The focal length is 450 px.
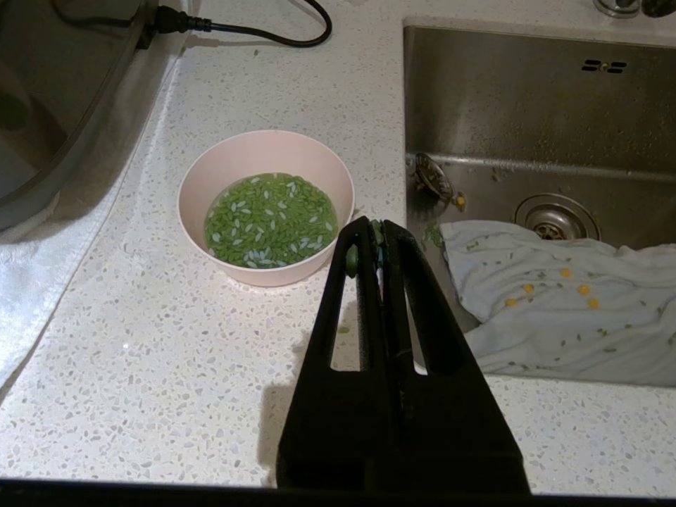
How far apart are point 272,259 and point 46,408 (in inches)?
7.07

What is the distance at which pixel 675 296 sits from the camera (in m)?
0.571

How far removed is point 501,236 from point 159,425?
45.8cm

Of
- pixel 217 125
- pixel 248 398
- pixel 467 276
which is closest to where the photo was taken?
pixel 248 398

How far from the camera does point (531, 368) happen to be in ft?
1.640

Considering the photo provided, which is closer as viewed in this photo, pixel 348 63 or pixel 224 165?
pixel 224 165

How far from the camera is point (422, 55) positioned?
52.1cm

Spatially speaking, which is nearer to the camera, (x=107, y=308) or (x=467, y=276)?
(x=107, y=308)

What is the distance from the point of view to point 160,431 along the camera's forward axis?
0.954 ft

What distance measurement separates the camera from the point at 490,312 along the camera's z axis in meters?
0.532

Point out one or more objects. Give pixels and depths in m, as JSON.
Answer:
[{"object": "bowl", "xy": [266, 206], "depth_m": 0.346}]

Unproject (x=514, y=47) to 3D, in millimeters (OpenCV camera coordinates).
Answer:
(198, -232, 508)

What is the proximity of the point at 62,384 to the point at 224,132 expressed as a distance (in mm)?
241

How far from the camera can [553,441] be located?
284 mm

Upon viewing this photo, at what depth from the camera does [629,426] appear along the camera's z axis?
28.9cm

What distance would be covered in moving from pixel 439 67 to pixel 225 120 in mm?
269

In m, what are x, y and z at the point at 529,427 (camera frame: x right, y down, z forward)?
(0.121, 0.111, 0.287)

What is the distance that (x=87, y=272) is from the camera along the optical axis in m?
0.347
